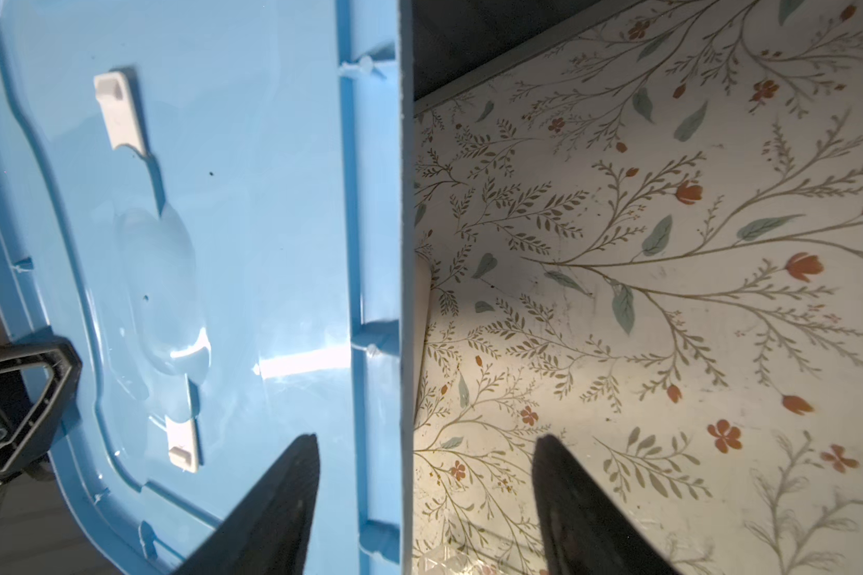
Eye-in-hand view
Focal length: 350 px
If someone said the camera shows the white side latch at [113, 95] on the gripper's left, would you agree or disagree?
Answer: agree
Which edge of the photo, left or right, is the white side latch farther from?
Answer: right
